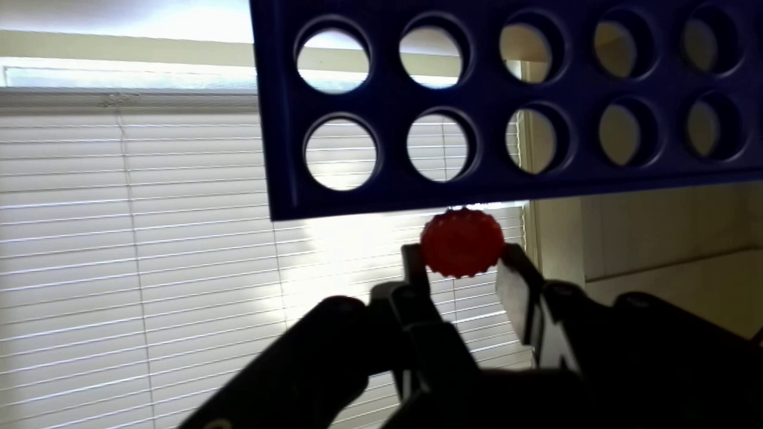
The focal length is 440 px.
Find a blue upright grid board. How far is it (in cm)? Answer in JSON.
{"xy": [381, 206], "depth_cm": 15.4}
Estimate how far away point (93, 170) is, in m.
0.616
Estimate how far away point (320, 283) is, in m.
0.744
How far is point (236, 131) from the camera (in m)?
0.690
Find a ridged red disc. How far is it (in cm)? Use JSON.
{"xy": [462, 243], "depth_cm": 15.5}
